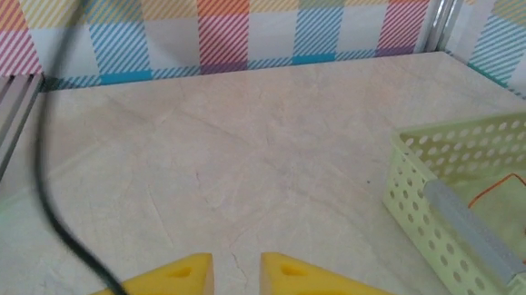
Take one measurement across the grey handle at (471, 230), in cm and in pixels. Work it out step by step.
Physical size ≈ 1.6 cm
Edge pixels: (463, 239), (481, 221)
Apparent size = sqrt((481 - 463)^2 + (239 - 221)^2) = 25 px
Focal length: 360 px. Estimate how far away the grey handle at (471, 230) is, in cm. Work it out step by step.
Depth = focal length * physical size / apparent size = 360 * 1.6 / 25 = 23.0 cm
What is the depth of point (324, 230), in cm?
33.2
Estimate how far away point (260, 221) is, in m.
0.341
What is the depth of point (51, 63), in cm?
57.8
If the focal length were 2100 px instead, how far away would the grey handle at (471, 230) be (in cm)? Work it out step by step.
Depth = focal length * physical size / apparent size = 2100 * 1.6 / 25 = 134.4 cm
